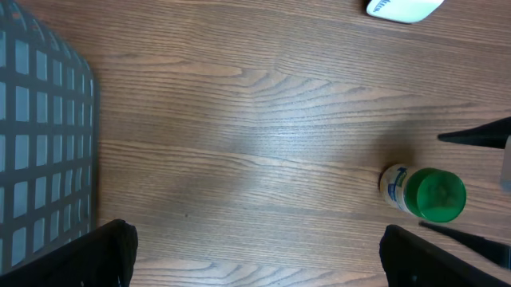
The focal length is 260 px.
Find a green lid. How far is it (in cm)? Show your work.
Pixel: (435, 192)
Edges: (430, 220), (441, 170)
Apparent span = sqrt((441 - 430)^2 + (220 - 170)^2) = 51 px
Actual span ≈ 5.9 cm
Distance from the camera = focal length * actual span / apparent span = 260 * 5.9 / 51 = 30.1 cm
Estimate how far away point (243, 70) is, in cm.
37.0
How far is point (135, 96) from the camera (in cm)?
35.8
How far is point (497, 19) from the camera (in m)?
0.403
